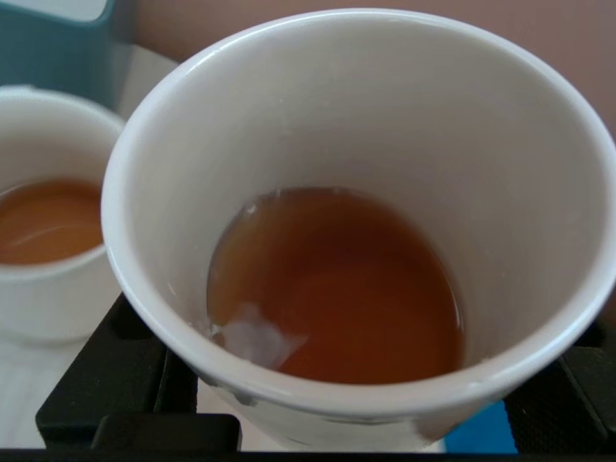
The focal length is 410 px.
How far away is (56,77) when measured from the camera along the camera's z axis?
0.262 meters

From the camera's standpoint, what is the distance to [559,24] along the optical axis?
1.107 feet

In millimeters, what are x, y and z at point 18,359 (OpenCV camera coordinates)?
(-150, 67, 213)

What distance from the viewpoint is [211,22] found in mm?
358

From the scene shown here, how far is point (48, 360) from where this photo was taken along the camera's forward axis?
8.56 inches

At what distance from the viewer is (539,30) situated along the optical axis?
0.344 metres

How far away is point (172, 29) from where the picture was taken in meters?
0.368

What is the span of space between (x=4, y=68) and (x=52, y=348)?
0.175 m

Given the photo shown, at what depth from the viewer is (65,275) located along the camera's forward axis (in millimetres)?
179

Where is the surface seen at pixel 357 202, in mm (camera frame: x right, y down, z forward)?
(15, -9, 125)

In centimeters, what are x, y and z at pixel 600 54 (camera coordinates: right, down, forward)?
(26.1, -15.8, 36.0)

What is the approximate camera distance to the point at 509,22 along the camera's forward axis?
1.116ft

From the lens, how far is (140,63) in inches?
14.02
